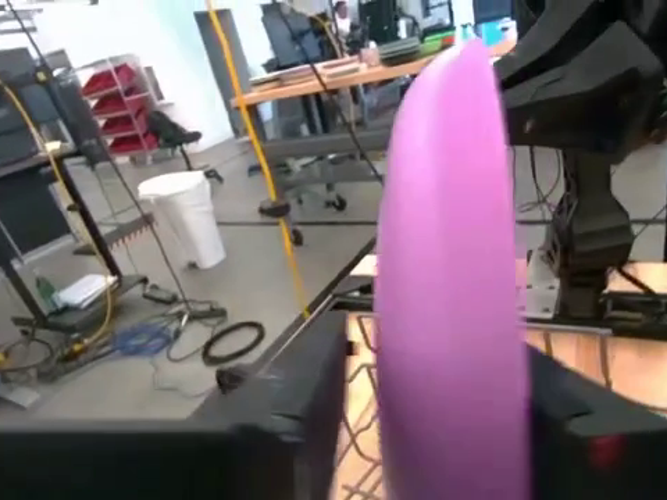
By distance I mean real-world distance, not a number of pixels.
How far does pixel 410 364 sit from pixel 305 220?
11.402 ft

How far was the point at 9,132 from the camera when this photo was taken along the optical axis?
7.676 feet

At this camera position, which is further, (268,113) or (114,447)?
(268,113)

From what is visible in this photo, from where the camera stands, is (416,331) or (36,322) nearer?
(416,331)

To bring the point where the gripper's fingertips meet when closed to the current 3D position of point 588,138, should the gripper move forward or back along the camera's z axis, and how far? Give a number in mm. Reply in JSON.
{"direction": "forward", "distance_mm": 81}

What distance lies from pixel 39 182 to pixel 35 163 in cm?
14.3

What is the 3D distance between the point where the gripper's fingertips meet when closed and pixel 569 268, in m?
0.478

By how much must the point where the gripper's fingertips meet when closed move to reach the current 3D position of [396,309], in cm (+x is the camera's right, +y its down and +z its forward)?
(-0.7, -1.0, -3.4)

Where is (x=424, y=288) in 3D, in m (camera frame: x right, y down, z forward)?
(0.014, 0.006, 0.070)

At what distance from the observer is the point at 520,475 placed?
0.209 feet

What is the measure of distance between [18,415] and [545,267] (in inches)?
98.95

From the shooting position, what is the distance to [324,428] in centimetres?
7.5

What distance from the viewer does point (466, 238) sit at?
6.8 cm

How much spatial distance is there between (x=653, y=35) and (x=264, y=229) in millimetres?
3560

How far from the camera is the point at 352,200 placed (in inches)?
143.55

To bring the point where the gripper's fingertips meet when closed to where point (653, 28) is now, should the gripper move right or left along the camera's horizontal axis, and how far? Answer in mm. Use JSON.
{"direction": "right", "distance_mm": 105}

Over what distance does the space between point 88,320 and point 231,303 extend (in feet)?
2.790

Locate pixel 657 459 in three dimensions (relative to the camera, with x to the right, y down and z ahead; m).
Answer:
(0.032, 0.021, 0.042)

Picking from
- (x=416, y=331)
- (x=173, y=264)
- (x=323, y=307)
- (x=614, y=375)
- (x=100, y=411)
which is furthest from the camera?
(x=173, y=264)

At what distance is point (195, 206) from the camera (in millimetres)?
3079

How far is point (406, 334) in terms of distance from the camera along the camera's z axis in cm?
7.1

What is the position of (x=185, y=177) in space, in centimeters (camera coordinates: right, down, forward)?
(-101.3, -50.2, 317.8)

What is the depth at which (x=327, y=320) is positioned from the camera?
9.9 centimetres

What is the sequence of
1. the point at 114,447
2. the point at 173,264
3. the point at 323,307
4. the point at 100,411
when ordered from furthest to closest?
1. the point at 173,264
2. the point at 100,411
3. the point at 323,307
4. the point at 114,447

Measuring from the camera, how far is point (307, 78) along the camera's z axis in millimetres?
2534

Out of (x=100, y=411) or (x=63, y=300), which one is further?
(x=63, y=300)

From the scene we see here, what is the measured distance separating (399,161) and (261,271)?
115.39 inches
